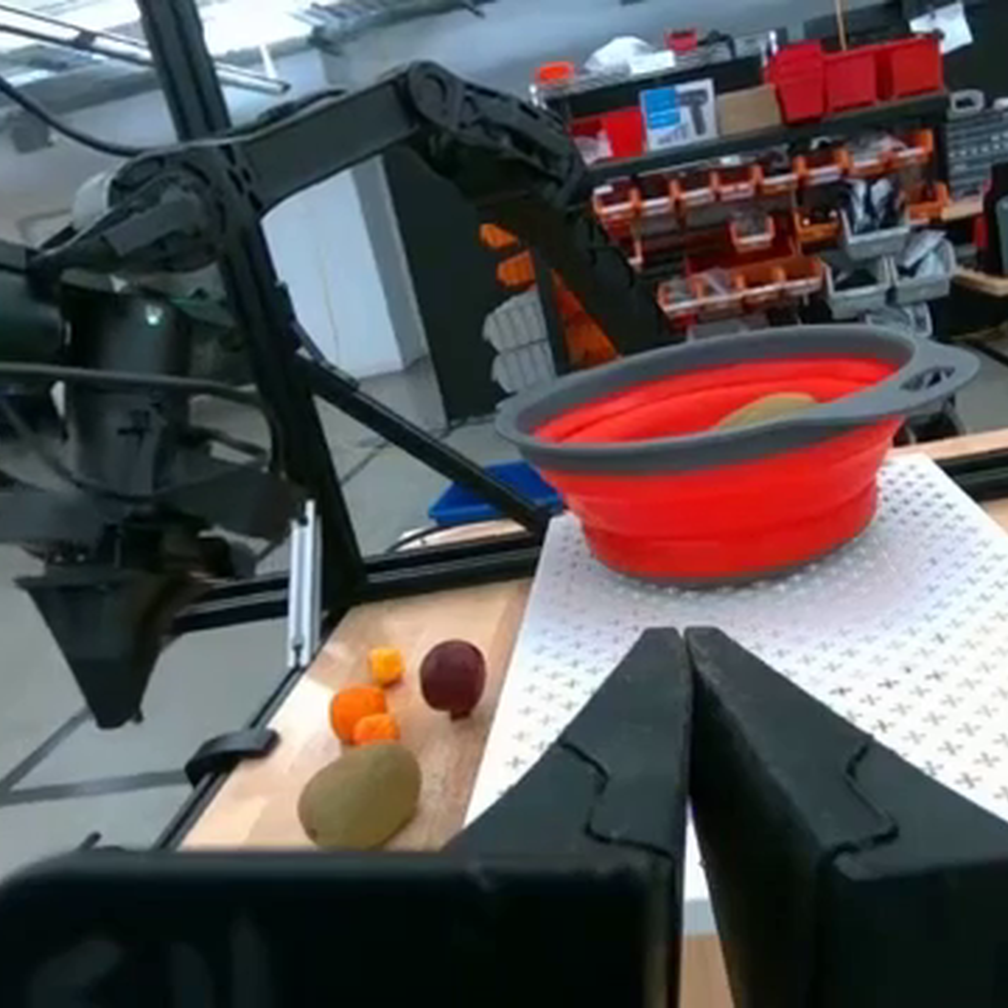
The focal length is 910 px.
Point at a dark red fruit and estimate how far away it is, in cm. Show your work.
Location: (452, 673)
Edge pixels: (437, 707), (469, 645)
Size in pixels = √((469 - 437)² + (707 - 645)²) = 70 px
Actual size ≈ 4.6 cm
Distance = focal length · actual size / size in pixels = 910 · 4.6 / 70 = 59.8 cm
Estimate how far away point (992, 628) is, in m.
0.324
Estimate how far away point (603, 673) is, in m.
0.348
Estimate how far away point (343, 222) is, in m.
5.646
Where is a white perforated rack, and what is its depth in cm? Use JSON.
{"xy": [925, 628], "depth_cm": 33.4}
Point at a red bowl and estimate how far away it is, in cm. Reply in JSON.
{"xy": [712, 505], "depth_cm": 36.0}
